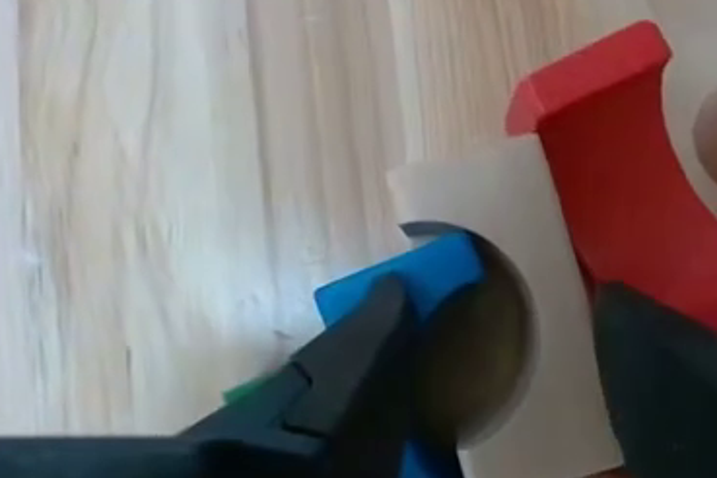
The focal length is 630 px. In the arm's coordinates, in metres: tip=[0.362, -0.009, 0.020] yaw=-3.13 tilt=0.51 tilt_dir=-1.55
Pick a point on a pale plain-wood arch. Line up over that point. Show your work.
Pale plain-wood arch: pixel (562, 315)
Going straight down, the gripper lands at: (501, 314)
Gap right in the picture ≈ 0.008 m
Gap up in the picture ≈ 0.000 m
Picture right, in the arm's axes = (cos(yaw), sin(yaw)) = (cos(-3.13), sin(-3.13)) = (-1.000, -0.012)
Picture up, in the arm's axes = (-sin(yaw), cos(yaw)) = (0.012, -1.000)
Move = gap right × picture right + gap up × picture up = 0.008 × (-1.000, -0.012) + 0.000 × (0.012, -1.000) = (-0.008, 0.000) m
Target = tip + move = (0.362, -0.009) + (-0.008, 0.000) = (0.354, -0.009) m
Distance to move = √((-0.008)² + 0.000²) = 0.008 m
Lined up before the move (within 0.02 m)? 0.008 < 0.02, so yes
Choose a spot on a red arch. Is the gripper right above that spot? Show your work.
Red arch: pixel (632, 179)
Going straight down, the gripper lands at: (501, 314)
Gap right in the picture ≈ 0.022 m
Gap up in the picture ≈ 0.023 m
Picture right, in the arm's axes = (cos(yaw), sin(yaw)) = (cos(-3.13), sin(-3.13)) = (-1.000, -0.012)
Picture up, in the arm's axes = (-sin(yaw), cos(yaw)) = (0.012, -1.000)
Move = gap right × picture right + gap up × picture up = 0.022 × (-1.000, -0.012) + 0.023 × (0.012, -1.000) = (-0.022, -0.023) m
Target = tip + move = (0.362, -0.009) + (-0.022, -0.023) = (0.340, -0.032) m
Distance to move = √((-0.022)² + (-0.023)²) = 0.032 m
Lined up (within 0.02 m)? 0.032 ≥ 0.02, so no
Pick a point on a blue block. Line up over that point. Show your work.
Blue block: pixel (409, 280)
Going straight down, the gripper lands at: (501, 314)
Gap right in the picture ≈ -0.015 m
Gap up in the picture ≈ 0.005 m
Picture right, in the arm's axes = (cos(yaw), sin(yaw)) = (cos(-3.13), sin(-3.13)) = (-1.000, -0.012)
Picture up, in the arm's axes = (-sin(yaw), cos(yaw)) = (0.012, -1.000)
Move = gap right × picture right + gap up × picture up = -0.015 × (-1.000, -0.012) + 0.005 × (0.012, -1.000) = (0.015, -0.005) m
Target = tip + move = (0.362, -0.009) + (0.015, -0.005) = (0.377, -0.014) m
Distance to move = √(0.015² + (-0.005)²) = 0.016 m
Lined up before the move (within 0.02 m)? 0.016 < 0.02, so yes
